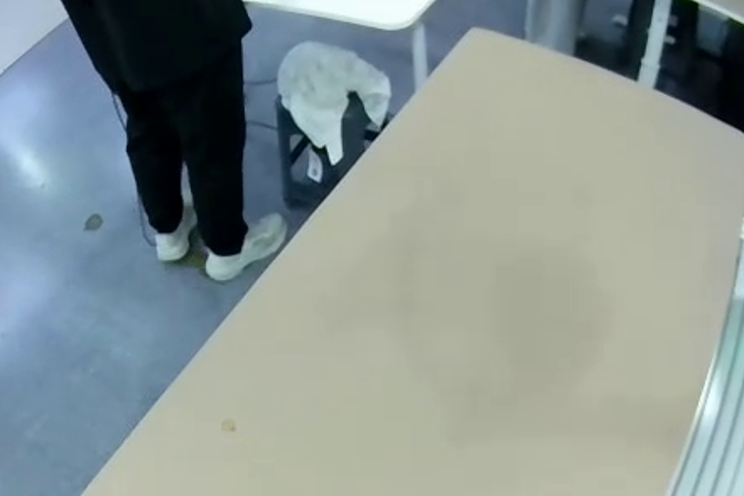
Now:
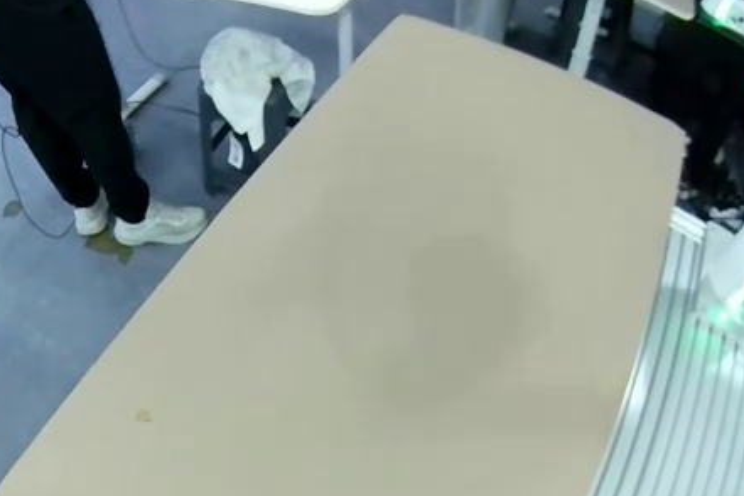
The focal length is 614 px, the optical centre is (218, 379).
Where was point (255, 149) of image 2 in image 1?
[334, 162]
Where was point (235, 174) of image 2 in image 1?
[315, 188]
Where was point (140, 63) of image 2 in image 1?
hidden
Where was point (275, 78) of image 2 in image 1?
[352, 92]
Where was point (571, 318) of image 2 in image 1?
[645, 330]
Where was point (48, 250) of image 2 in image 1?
[129, 263]
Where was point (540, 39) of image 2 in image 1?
[610, 49]
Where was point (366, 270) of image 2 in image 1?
[447, 283]
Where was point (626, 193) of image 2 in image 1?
[698, 204]
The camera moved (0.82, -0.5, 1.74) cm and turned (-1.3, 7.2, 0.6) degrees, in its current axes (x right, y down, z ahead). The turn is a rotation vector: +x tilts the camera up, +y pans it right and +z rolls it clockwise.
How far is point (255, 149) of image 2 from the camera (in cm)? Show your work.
In image 1: (334, 162)
Lens distortion: too large to triangulate
Estimated depth ≈ 167.8 cm
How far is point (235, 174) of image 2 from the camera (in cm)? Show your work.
In image 1: (315, 188)
Lens distortion: too large to triangulate
Estimated depth ≈ 193.6 cm
